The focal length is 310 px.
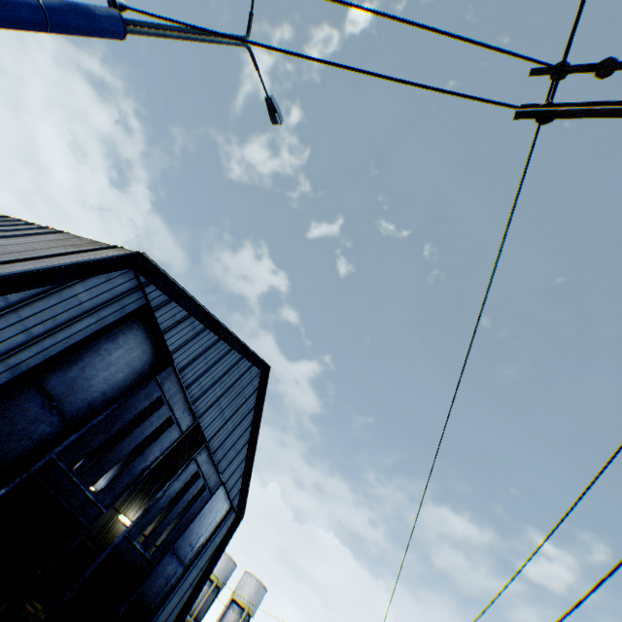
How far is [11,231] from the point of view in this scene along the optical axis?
14148 millimetres

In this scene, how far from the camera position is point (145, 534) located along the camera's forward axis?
25531mm

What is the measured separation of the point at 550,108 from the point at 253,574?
58.0 meters

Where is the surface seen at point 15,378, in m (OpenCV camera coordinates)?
(-9.37, 2.14, 9.85)

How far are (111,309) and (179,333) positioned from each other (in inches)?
143

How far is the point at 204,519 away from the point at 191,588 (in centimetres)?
567

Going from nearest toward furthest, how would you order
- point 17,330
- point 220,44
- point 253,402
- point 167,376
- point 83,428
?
point 220,44, point 17,330, point 83,428, point 167,376, point 253,402

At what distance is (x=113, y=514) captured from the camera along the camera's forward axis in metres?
27.0

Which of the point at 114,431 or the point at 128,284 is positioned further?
the point at 114,431

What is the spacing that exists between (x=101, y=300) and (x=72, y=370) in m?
2.96

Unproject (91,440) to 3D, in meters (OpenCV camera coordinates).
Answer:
(-8.90, 5.27, 12.63)

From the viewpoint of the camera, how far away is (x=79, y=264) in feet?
34.2

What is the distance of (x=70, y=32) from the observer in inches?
108

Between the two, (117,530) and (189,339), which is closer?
(189,339)

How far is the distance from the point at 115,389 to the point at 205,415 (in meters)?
6.11

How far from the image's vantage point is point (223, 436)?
2066 centimetres

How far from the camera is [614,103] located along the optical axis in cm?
259

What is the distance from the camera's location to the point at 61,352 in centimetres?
1082

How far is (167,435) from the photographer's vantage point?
16.1 m

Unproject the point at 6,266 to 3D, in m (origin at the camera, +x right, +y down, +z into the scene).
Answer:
(-9.51, -1.38, 9.70)

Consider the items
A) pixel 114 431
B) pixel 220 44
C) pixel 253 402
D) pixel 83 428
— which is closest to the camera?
pixel 220 44

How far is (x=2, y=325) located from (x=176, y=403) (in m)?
8.34

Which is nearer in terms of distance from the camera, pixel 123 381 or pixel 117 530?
pixel 123 381
